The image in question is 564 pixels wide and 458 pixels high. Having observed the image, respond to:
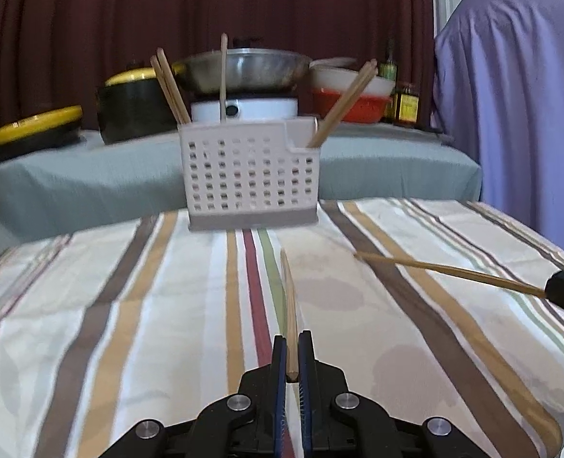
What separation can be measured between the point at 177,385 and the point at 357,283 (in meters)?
0.191

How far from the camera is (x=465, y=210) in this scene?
511 mm

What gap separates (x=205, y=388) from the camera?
0.167 m

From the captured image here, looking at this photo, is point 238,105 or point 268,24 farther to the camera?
point 268,24

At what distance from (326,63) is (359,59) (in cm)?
34.7

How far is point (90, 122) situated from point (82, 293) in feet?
3.029

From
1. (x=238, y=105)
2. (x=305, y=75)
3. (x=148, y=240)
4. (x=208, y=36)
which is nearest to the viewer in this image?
(x=148, y=240)

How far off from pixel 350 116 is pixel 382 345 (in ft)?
1.978

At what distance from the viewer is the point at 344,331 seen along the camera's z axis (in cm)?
21.8

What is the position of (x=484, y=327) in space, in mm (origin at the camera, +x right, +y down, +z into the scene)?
(185, 83, 211)

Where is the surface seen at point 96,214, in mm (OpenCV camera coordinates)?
(-368, -41, 506)

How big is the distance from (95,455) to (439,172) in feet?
2.426

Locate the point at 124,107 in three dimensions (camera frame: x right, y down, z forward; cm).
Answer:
(-35.5, -29.0, 56.6)

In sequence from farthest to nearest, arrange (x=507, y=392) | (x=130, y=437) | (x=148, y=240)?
(x=148, y=240) > (x=507, y=392) > (x=130, y=437)

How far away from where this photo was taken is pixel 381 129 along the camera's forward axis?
65.4 centimetres

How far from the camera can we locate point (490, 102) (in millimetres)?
639

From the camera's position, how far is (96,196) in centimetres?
49.4

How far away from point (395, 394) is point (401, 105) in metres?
0.736

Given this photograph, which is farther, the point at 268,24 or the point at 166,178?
the point at 268,24

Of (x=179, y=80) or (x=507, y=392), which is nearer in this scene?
(x=507, y=392)

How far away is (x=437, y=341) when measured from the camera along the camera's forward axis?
20.0 centimetres

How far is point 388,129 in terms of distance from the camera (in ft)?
2.151

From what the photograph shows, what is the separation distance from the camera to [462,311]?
0.232m
